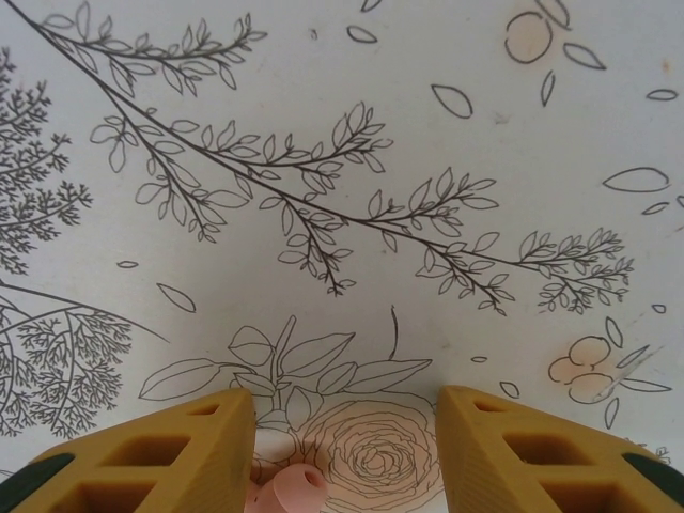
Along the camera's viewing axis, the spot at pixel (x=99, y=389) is 9 cm out.
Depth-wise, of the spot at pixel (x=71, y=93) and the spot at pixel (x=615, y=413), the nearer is the spot at pixel (x=71, y=93).
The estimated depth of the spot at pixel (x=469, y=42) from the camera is 7 cm.
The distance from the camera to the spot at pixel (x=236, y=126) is 7 cm.
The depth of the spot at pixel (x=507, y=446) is 7 cm.
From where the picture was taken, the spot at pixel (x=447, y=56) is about 7 cm away.
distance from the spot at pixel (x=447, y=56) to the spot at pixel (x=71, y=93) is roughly 6 cm
